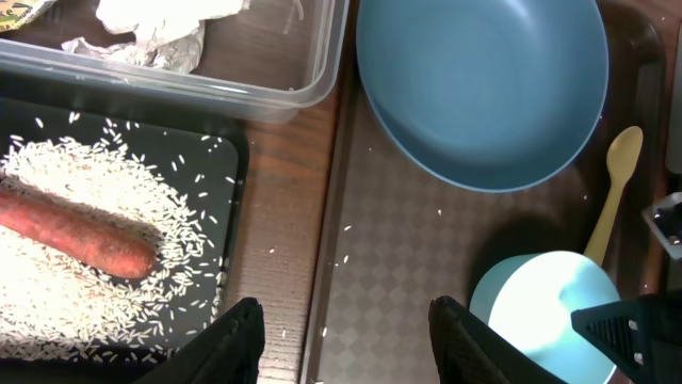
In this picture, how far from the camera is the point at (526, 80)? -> 29.9 cm from the camera.
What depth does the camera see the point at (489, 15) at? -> 29.5 cm.
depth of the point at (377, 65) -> I'd say 26.8 cm.
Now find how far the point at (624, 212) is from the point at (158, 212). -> My estimate is 40.3 cm.
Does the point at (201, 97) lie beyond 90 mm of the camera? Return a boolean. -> True
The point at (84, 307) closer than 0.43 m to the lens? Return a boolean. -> True
